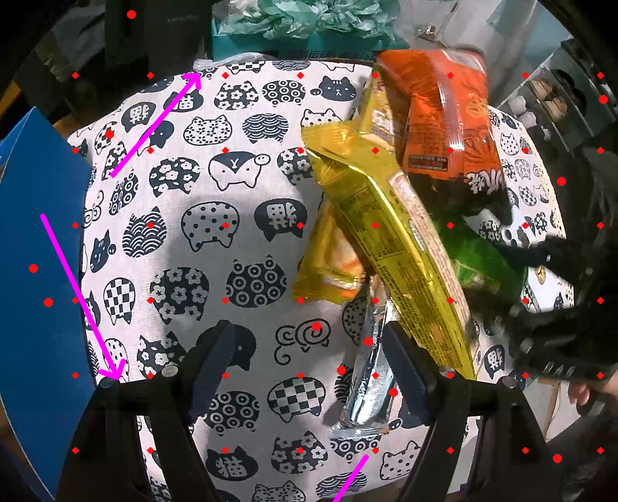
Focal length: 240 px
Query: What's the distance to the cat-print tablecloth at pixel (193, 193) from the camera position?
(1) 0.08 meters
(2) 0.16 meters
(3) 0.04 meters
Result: (2) 0.16 meters
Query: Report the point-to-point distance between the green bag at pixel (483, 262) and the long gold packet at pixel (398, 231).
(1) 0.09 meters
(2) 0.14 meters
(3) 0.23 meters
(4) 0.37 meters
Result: (1) 0.09 meters
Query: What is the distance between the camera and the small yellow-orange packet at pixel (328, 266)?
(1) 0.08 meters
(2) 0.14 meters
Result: (2) 0.14 meters
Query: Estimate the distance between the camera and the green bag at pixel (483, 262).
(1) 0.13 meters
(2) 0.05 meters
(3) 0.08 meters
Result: (1) 0.13 meters
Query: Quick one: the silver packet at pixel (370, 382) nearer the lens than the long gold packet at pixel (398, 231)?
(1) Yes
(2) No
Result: (2) No
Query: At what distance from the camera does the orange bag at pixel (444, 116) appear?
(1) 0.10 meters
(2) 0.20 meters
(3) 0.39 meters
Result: (1) 0.10 meters
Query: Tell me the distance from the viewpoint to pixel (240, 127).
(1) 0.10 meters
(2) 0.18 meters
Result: (2) 0.18 meters
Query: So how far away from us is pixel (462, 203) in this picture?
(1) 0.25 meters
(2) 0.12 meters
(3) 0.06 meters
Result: (2) 0.12 meters
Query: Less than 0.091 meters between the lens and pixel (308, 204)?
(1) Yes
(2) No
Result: (2) No
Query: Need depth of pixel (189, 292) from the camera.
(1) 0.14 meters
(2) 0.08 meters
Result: (1) 0.14 meters
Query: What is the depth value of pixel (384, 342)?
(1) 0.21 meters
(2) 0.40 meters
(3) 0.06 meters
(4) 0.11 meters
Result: (4) 0.11 meters
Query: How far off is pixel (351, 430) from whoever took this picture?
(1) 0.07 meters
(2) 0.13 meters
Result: (2) 0.13 meters
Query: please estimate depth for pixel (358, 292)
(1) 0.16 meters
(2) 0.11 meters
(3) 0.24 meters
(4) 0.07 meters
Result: (1) 0.16 meters
